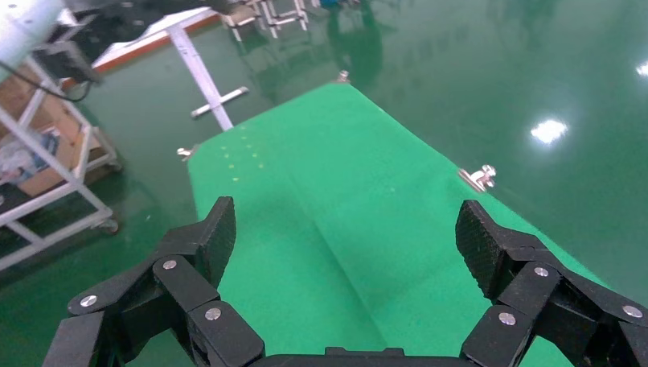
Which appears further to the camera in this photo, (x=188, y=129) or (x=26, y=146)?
(x=188, y=129)

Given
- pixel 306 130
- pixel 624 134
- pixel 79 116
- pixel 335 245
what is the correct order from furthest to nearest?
pixel 79 116 → pixel 624 134 → pixel 306 130 → pixel 335 245

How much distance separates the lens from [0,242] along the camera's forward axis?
7.465ft

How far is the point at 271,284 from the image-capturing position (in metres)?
0.709

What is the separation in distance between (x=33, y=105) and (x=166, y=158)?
80.9 cm

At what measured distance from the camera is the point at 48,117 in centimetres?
214.7

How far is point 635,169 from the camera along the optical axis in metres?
1.588

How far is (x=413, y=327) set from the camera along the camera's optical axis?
56.7 cm

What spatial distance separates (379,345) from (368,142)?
0.522m

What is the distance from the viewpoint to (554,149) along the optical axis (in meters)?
1.798

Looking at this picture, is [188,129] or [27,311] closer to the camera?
[27,311]

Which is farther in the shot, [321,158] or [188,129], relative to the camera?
[188,129]

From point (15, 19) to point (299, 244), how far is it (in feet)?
1.929

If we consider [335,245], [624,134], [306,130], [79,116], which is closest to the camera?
[335,245]

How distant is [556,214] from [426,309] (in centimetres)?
133.7

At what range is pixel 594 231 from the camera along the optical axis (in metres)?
1.471

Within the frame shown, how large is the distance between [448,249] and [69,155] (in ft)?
7.630

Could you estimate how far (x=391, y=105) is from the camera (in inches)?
97.76

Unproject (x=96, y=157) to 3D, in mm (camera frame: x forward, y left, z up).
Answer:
(2647, 1725, 198)

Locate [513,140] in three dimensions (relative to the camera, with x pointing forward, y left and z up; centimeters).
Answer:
(192.6, -104.7, 23.8)

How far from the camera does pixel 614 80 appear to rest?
1.955 metres

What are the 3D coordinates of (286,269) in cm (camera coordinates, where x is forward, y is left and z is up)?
(72.7, 7.8, -17.8)

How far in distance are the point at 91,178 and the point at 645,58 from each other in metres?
3.715
